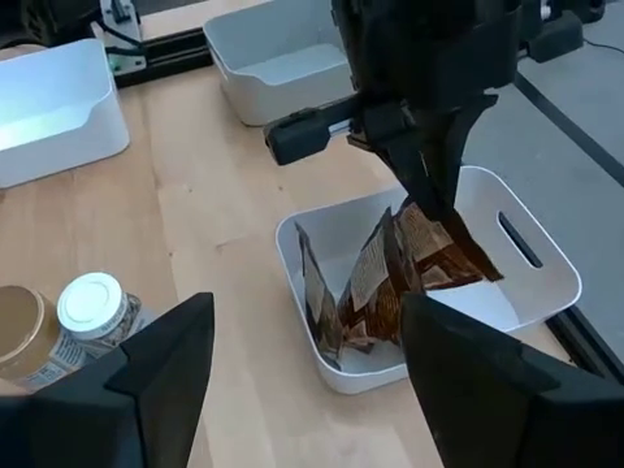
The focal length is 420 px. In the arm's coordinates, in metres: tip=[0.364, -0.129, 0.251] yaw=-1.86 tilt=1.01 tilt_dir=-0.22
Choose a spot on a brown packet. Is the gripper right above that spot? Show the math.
Brown packet: pixel (454, 264)
Spot straight below the gripper: (318, 467)
Error right in the picture ≈ 0.101 m
Error up in the picture ≈ 0.107 m
Picture right, in the arm's axes = (cos(yaw), sin(yaw)) = (cos(-1.86), sin(-1.86)) = (-0.285, -0.958)
Picture up, in the arm's axes = (-sin(yaw), cos(yaw)) = (0.958, -0.285)
Move = error right × picture right + error up × picture up = 0.101 × (-0.285, -0.958) + 0.107 × (0.958, -0.285) = (0.074, -0.127) m
New position = tip + move = (0.364, -0.129) + (0.074, -0.127) = (0.438, -0.256) m
Distance to move = √(0.074² + (-0.127)²) = 0.147 m
Lined up (within 0.02 m)? 0.147 ≥ 0.02, so no
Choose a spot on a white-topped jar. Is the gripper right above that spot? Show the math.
White-topped jar: pixel (99, 310)
Spot straight below the gripper: (318, 467)
Error right in the picture ≈ -0.139 m
Error up in the picture ≈ 0.079 m
Picture right, in the arm's axes = (cos(yaw), sin(yaw)) = (cos(-1.86), sin(-1.86)) = (-0.285, -0.958)
Picture up, in the arm's axes = (-sin(yaw), cos(yaw)) = (0.958, -0.285)
Move = error right × picture right + error up × picture up = -0.139 × (-0.285, -0.958) + 0.079 × (0.958, -0.285) = (0.115, 0.111) m
New position = tip + move = (0.364, -0.129) + (0.115, 0.111) = (0.479, -0.018) m
Distance to move = √(0.115² + 0.111²) = 0.160 m
Lined up (within 0.02 m)? 0.160 ≥ 0.02, so no
